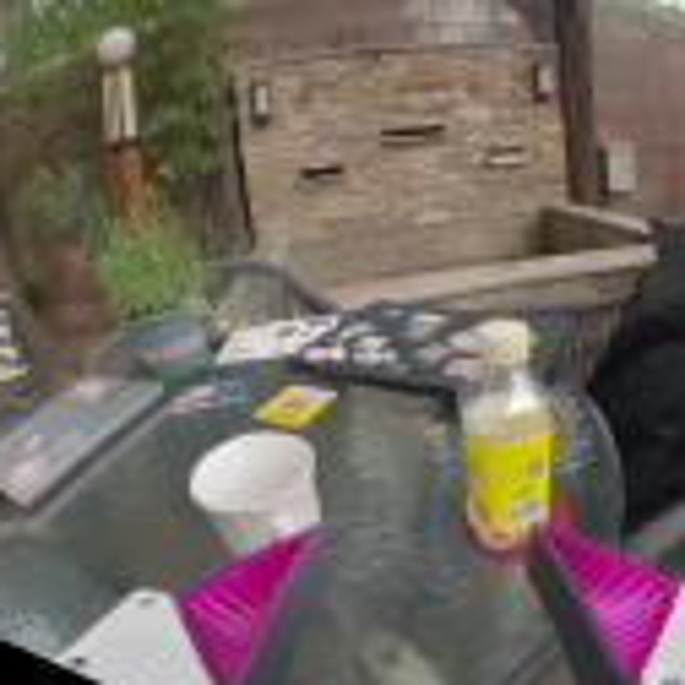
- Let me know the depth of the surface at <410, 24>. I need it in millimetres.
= 2970
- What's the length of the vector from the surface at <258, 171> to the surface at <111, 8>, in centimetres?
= 178.9
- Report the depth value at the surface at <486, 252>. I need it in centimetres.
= 355.6
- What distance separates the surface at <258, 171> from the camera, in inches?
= 129.3
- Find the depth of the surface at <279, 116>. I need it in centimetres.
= 315.5
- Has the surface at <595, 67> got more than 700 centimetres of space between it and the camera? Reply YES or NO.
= NO.
